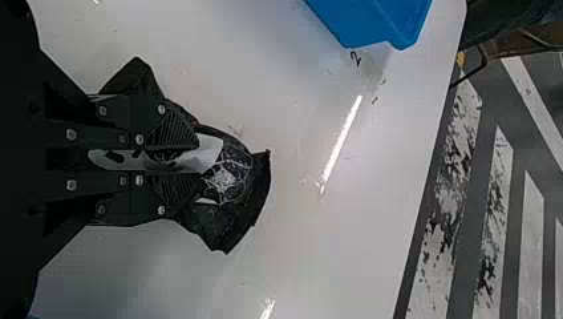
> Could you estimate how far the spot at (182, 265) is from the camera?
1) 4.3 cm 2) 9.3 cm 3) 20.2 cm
3
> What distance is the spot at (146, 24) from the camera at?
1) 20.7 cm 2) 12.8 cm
1
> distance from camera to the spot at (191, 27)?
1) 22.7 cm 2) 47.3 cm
1
